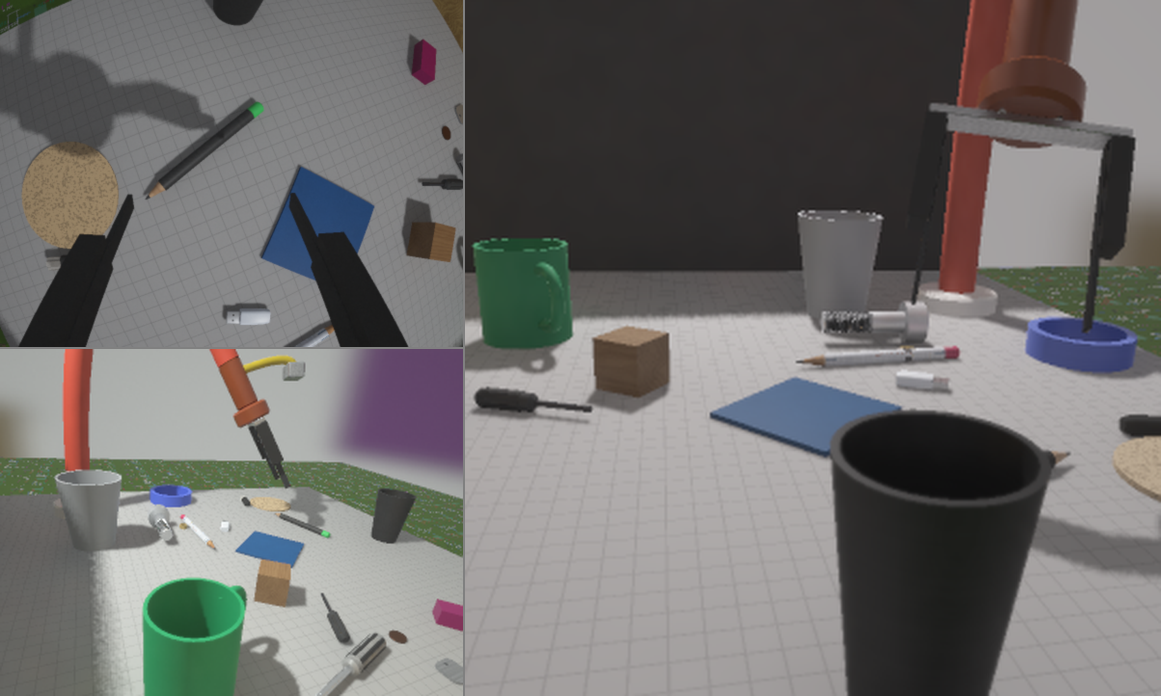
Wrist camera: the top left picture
The real-world distance between the marker at pixel (207, 149) and the coin at pixel (446, 133) is approximately 31.1 centimeters.
The z-distance from the camera to the tile at pixel (324, 217) is 27.5 centimeters.
The real-world distance between the screwdriver at pixel (447, 184) and the tile at pixel (324, 217) is approximately 17.8 centimeters.
In this image, the depth of the USB stick at pixel (248, 316) is roughly 24.6 centimeters.
Between the coin at pixel (446, 133) and the block at pixel (431, 241), the one that comes first in depth is the block.
The scene depth at the marker at pixel (207, 149) is 25.8 centimeters.
